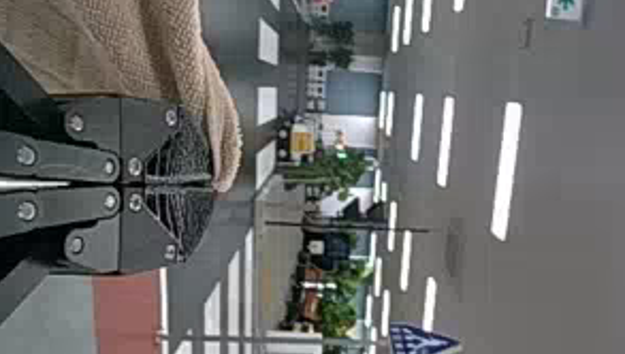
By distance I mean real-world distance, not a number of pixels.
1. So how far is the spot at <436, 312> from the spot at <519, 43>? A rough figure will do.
4.1 m
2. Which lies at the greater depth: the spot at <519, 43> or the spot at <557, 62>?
the spot at <519, 43>
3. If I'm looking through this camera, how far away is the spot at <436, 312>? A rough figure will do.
6.6 m
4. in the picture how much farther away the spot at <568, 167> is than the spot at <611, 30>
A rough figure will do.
0.5 m
